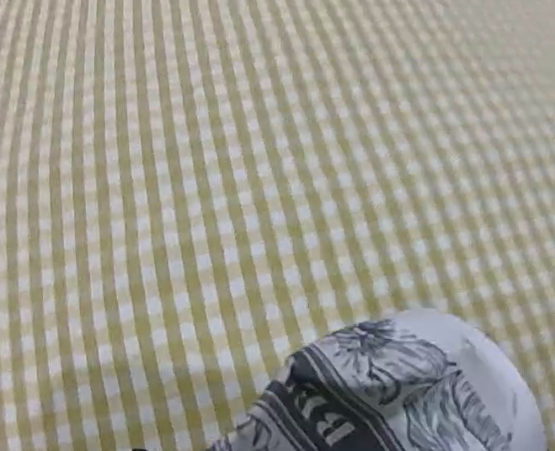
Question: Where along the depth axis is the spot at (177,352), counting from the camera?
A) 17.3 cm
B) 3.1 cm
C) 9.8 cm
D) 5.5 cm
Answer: A

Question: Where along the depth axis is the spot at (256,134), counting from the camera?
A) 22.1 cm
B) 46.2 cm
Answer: A

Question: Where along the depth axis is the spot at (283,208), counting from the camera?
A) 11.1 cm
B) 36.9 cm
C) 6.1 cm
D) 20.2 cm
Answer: D

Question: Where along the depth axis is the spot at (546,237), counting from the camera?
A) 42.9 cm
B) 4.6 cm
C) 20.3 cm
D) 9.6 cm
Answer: C

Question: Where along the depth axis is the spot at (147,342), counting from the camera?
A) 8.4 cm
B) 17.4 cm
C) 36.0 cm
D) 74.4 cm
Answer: B

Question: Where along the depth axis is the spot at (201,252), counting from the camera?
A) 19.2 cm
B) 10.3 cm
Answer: A

